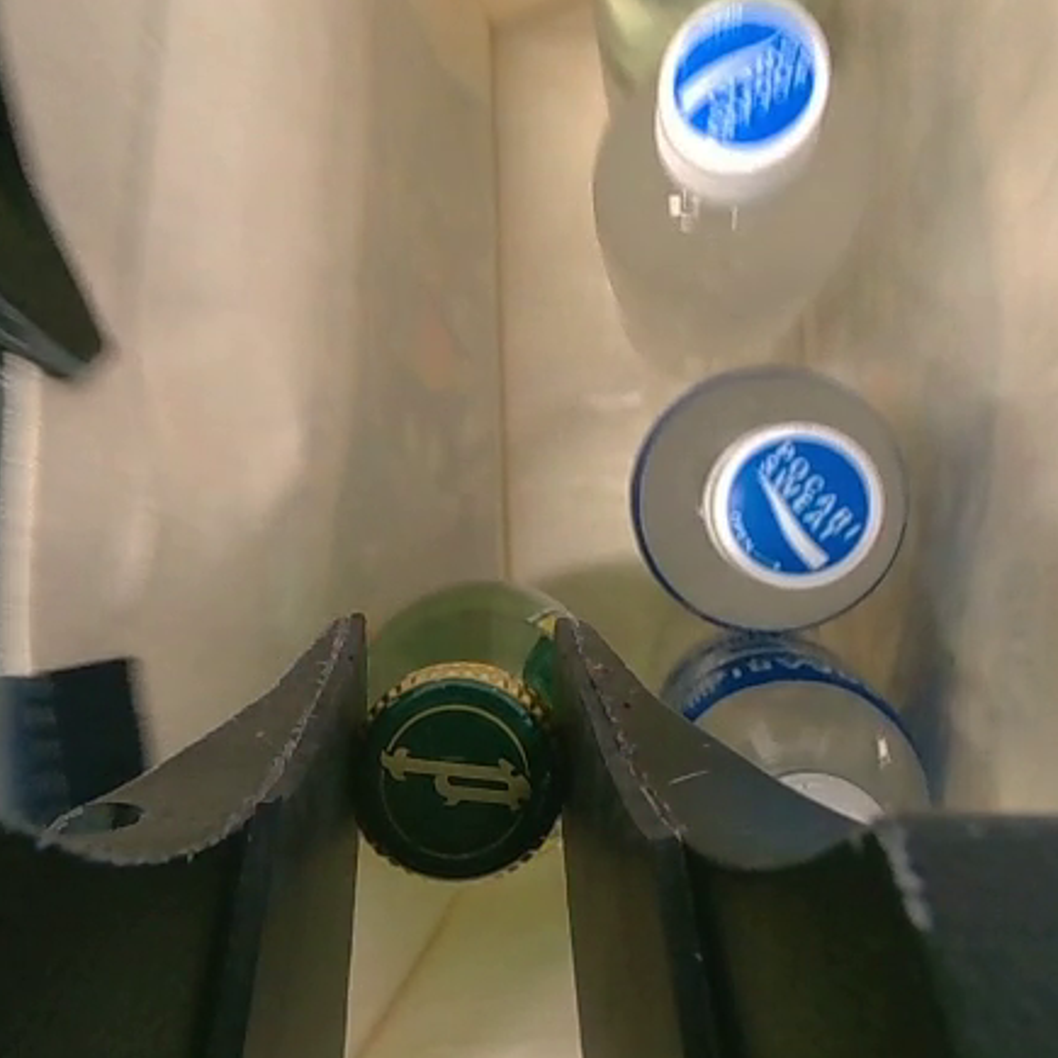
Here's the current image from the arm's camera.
- What's the grasp width for the green cap @ 463,760 in cm? Roughly is fine.
= 2
- Say the depth of the green cap @ 463,760. Give it in cm. Roughly is fine.
= 9
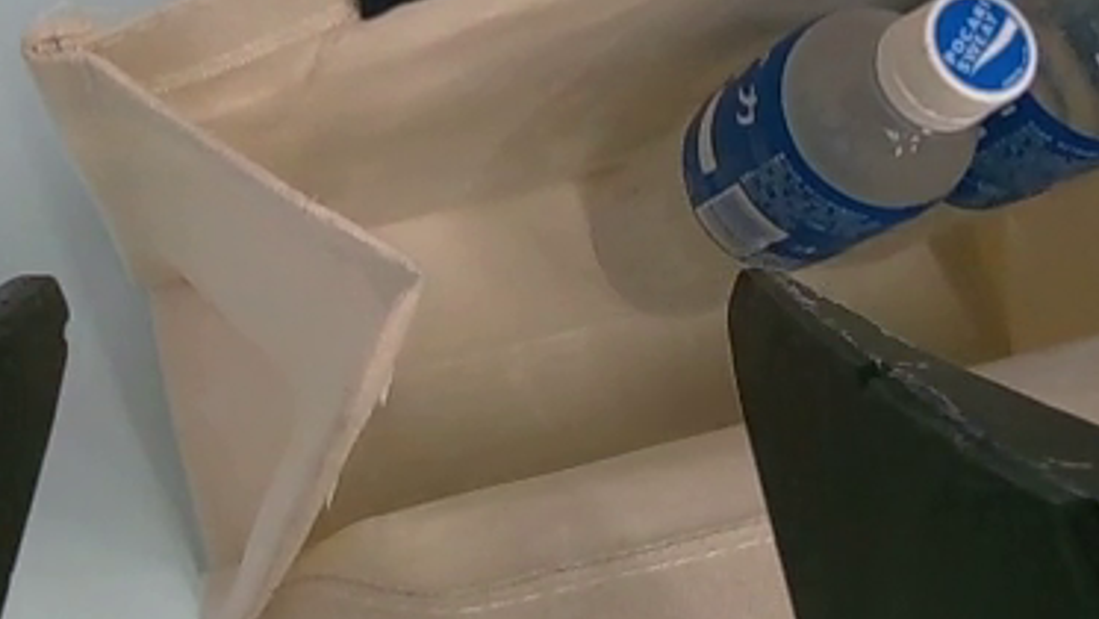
- What's the grasp width for the Pocari Sweat bottle @ 841,134 in cm? Roughly is fine.
= 6
- Say the depth of the bag. Give it in cm. Roughly is fine.
= 31
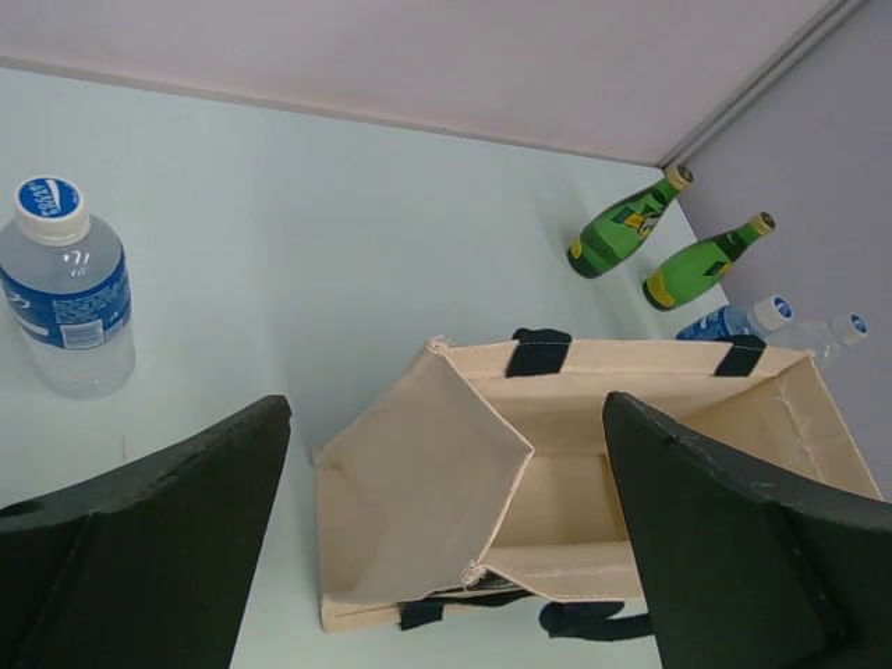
- What's the grasp width for the green bottle @ 701,264 in cm? Roughly is fine.
= 6
- Say the depth of the bag @ 468,487. Give it in cm. Roughly is fine.
= 30
